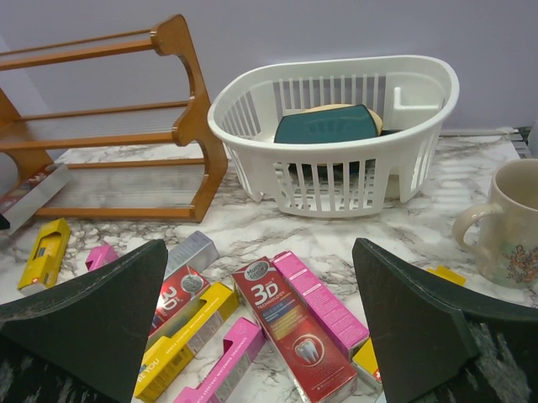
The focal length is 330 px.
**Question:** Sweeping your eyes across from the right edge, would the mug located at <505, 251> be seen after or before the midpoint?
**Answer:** before

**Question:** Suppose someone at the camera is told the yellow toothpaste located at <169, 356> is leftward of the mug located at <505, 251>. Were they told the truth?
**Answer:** yes

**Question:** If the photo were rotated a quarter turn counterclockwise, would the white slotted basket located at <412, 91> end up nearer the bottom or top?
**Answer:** top

